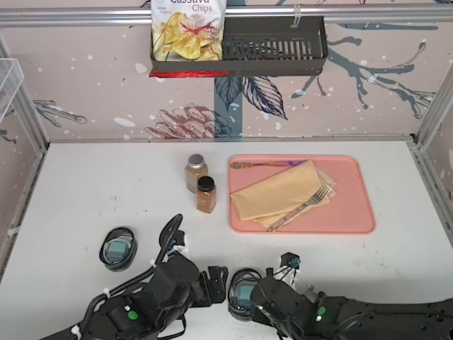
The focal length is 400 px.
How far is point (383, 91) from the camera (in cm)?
115.2
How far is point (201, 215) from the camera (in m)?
1.055
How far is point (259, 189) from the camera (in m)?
1.099
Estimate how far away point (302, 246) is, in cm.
98.5
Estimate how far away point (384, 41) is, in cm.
103.0
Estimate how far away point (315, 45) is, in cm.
94.9
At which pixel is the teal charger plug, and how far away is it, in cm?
(116, 251), 95.7 cm
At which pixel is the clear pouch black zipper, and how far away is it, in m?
(118, 248), 0.969 m
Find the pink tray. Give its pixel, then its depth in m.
(269, 193), 1.092 m
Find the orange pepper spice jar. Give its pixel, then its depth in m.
(207, 194), 1.002 m
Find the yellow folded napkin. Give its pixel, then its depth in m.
(271, 193), 1.092 m
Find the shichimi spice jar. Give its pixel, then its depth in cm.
(197, 168), 103.7 cm
